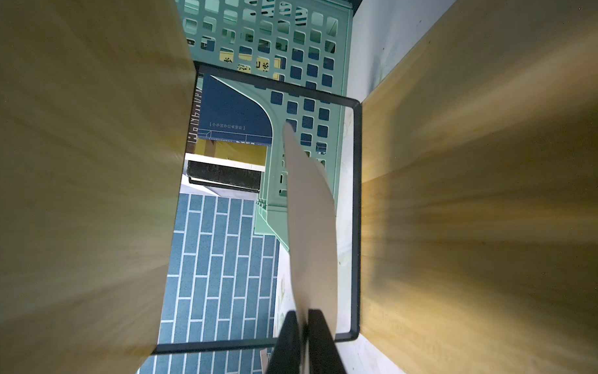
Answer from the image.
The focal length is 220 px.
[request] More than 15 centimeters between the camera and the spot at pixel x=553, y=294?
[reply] no
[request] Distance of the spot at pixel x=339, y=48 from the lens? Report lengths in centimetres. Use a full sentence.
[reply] The camera sees the spot at pixel x=339, y=48 at a depth of 29.3 centimeters.
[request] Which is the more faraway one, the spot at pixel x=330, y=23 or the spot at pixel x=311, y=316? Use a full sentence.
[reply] Checking the spot at pixel x=330, y=23 against the spot at pixel x=311, y=316, the farther from the camera turns out to be the spot at pixel x=330, y=23.
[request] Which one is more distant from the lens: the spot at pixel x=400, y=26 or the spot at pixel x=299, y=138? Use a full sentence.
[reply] Of the spot at pixel x=400, y=26 and the spot at pixel x=299, y=138, the one sitting further away is the spot at pixel x=299, y=138.
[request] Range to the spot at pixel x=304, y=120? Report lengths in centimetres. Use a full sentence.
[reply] The spot at pixel x=304, y=120 lies at roughly 28.2 centimeters from the camera.
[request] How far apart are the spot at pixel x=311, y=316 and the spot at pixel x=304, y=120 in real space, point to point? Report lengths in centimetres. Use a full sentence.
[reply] From the spot at pixel x=311, y=316 to the spot at pixel x=304, y=120 it is 23.3 centimeters.
